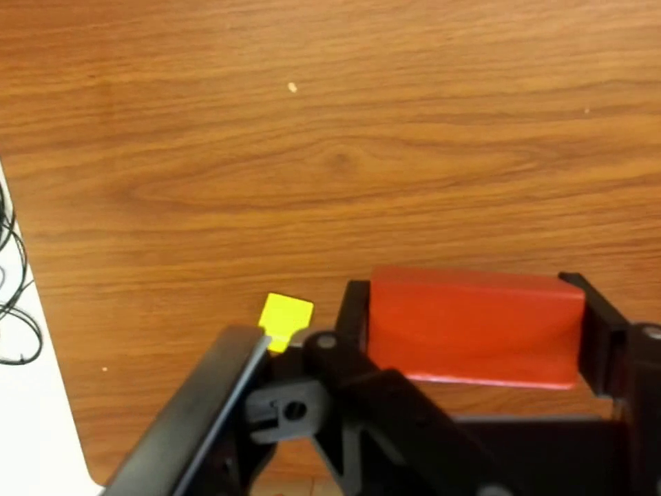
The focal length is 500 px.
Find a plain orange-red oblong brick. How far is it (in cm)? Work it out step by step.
Position in the image: (474, 331)
Edges: (471, 383), (479, 271)
Size in the image = √((479 - 471)² + (383 - 271)²) = 112 px
Actual size ≈ 3.3 cm
Distance = focal length × actual size / size in the image = 500 × 3.3 / 112 = 14.7 cm
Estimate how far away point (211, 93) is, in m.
0.302
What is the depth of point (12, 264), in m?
1.176
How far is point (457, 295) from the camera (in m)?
0.144
